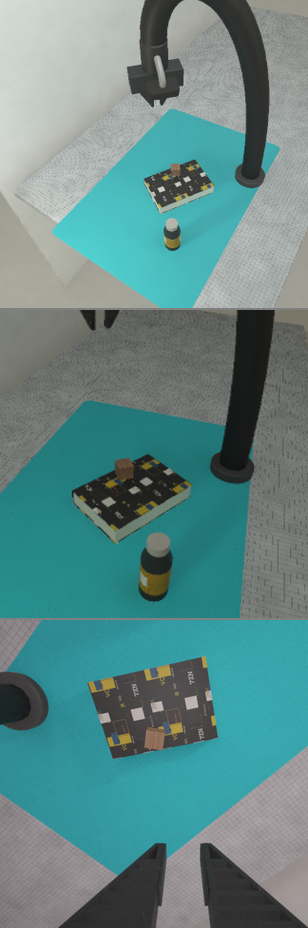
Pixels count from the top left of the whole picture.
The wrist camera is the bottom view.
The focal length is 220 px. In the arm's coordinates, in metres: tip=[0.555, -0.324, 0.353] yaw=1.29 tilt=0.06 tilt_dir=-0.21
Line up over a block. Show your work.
Block: pixel (155, 738)
Going straight down, the gripper lands at: (182, 736)
Error right in the picture ≈ -0.042 m
Error up in the picture ≈ 0.001 m
Picture right, in the arm's axes = (cos(yaw), sin(yaw)) = (cos(1.29), sin(1.29)) = (0.277, 0.961)
Picture up, in the arm's axes = (-sin(yaw), cos(yaw)) = (-0.961, 0.277)
Move = error right * picture right + error up * picture up = -0.042 * (0.277, 0.961) + 0.001 * (-0.961, 0.277) = (-0.013, -0.040) m
Target = tip + move = (0.555, -0.324) + (-0.013, -0.040) = (0.542, -0.364) m
Length of the move = sqrt((-0.013)^2 + (-0.040)^2) = 0.042 m
Lined up before the move (within 0.02 m)? 0.042 >= 0.02, so no
